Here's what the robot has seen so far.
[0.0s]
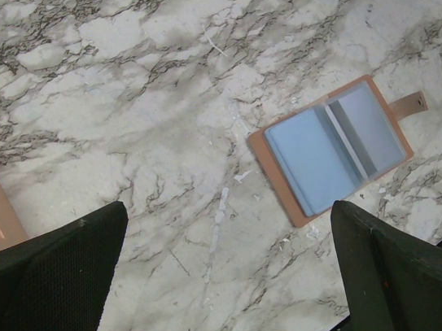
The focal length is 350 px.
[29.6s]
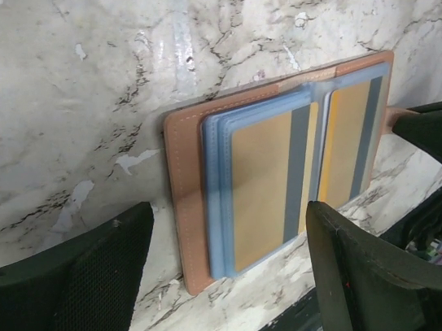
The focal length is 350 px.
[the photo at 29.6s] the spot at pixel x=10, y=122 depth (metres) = 0.11
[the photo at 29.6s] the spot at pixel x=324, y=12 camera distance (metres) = 0.17
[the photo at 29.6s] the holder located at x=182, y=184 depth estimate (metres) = 0.15
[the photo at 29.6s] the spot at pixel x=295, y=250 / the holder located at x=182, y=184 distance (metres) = 0.12
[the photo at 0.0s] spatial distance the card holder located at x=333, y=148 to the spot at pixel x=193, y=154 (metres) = 0.14
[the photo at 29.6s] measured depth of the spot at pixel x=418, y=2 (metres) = 0.21
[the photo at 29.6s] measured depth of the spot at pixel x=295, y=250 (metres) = 0.24
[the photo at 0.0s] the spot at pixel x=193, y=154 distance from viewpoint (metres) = 0.34
